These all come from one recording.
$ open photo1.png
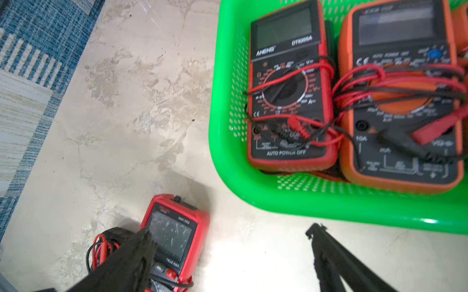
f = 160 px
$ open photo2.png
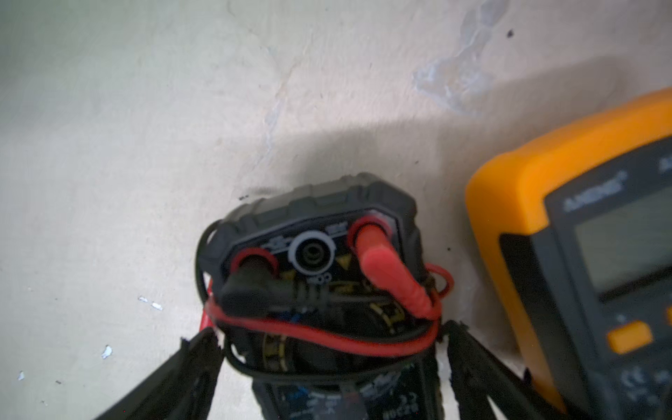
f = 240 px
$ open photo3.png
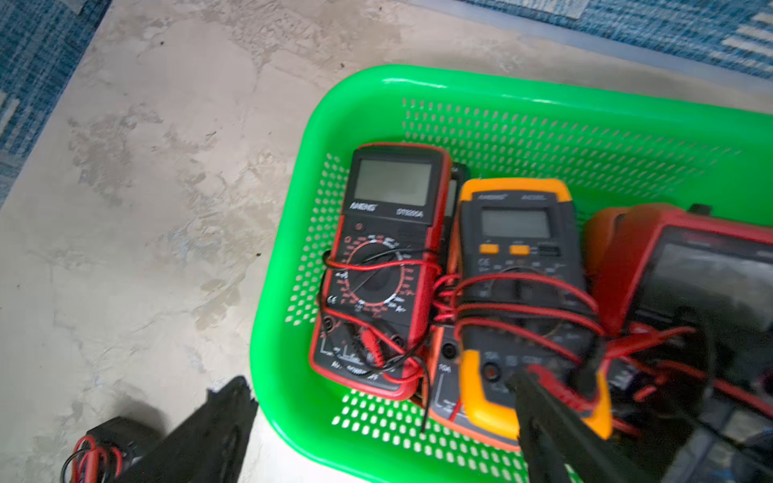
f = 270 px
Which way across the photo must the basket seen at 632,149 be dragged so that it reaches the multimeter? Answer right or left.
left
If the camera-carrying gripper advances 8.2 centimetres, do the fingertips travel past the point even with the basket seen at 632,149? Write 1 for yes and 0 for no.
0
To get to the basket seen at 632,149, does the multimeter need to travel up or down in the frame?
up
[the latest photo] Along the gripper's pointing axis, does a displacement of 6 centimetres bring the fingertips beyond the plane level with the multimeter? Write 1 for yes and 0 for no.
0
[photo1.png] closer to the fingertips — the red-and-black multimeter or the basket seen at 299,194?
basket
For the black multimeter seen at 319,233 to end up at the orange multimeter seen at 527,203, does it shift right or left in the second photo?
right
